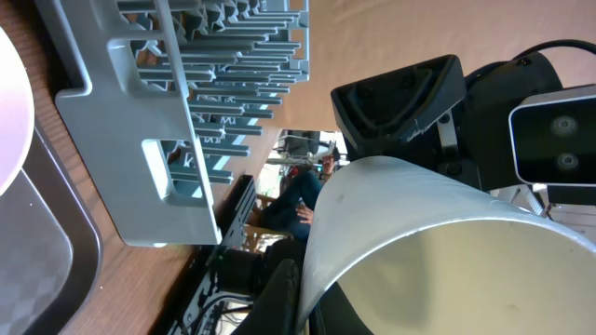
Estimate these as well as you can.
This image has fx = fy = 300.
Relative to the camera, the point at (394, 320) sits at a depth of 0.127m.
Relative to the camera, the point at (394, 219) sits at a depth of 0.073m.
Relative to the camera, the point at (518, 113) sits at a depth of 0.152m.
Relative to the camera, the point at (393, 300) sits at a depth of 0.132m.
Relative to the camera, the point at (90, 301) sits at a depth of 0.261m.
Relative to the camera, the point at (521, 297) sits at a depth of 0.097m.
